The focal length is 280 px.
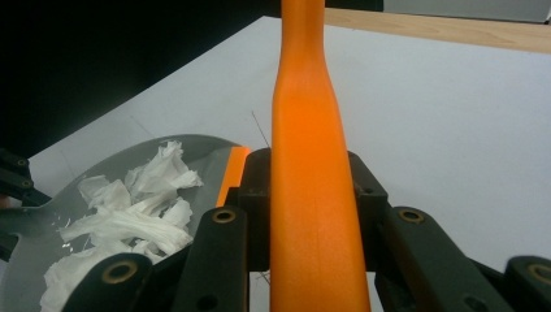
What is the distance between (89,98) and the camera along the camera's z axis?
42.0 centimetres

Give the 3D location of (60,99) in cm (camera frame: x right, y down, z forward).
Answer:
(-30.7, -8.0, 40.0)

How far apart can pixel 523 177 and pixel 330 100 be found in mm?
177

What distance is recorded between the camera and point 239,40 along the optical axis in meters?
0.459

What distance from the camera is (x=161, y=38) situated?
459 millimetres

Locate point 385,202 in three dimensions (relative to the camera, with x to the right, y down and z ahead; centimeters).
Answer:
(3.0, 1.3, 7.7)

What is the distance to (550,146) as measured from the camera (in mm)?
198

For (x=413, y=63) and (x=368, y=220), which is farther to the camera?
(x=413, y=63)

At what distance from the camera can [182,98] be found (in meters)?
0.376

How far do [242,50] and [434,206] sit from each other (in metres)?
0.350

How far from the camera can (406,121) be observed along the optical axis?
0.249m

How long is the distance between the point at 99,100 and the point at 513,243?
0.505 metres

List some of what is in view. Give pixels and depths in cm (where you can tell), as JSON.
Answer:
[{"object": "pan", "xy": [116, 167]}, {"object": "orange handle", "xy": [312, 195], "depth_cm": 7.5}]

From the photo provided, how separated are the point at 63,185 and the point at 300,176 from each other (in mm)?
332

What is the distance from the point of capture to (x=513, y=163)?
0.644 feet

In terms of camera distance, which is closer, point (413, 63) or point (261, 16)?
point (413, 63)

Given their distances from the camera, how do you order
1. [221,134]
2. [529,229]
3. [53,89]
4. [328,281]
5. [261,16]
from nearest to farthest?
[328,281]
[529,229]
[221,134]
[53,89]
[261,16]

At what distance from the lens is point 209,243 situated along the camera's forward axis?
0.202 ft
